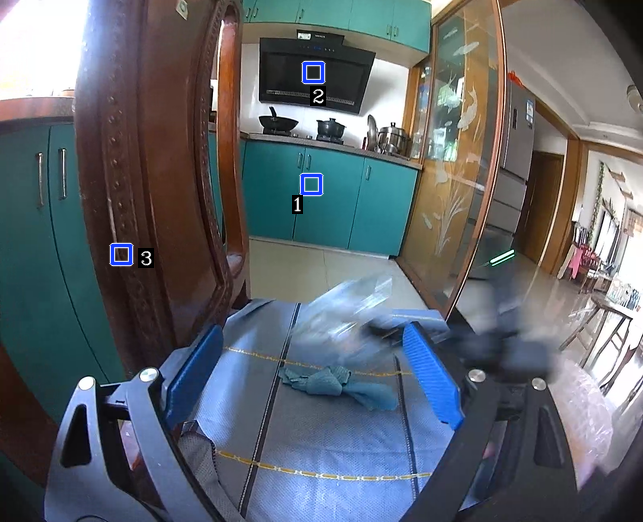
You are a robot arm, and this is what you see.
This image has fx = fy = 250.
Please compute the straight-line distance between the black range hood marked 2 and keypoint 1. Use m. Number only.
0.97
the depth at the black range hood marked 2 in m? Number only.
1.56
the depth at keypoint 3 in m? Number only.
0.11
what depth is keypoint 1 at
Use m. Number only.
1.65
